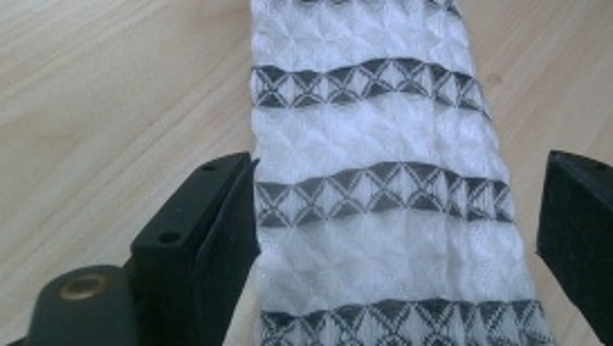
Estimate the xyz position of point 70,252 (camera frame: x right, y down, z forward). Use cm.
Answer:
(-6.7, 2.3, 14.6)

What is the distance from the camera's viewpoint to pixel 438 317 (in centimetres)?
11.1

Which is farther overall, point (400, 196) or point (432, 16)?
point (432, 16)

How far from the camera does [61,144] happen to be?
0.161m

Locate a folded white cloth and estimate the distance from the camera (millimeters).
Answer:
(380,111), 137 millimeters

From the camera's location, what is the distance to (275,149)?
0.140 m

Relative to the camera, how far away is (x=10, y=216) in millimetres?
150

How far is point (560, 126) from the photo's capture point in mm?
174

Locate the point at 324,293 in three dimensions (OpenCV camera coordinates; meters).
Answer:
(0.005, 0.029, 0.121)

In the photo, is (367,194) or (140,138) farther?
(140,138)

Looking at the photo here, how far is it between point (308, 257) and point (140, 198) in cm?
6.0

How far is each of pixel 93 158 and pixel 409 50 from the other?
10.5 centimetres

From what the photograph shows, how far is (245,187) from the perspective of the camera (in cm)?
8.6

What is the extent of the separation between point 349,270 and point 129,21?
0.419 feet

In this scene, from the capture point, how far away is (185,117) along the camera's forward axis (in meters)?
0.168

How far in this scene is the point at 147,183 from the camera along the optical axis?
0.515ft

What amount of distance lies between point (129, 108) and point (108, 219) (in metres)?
0.039

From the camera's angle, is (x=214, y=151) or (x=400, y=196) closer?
(x=400, y=196)
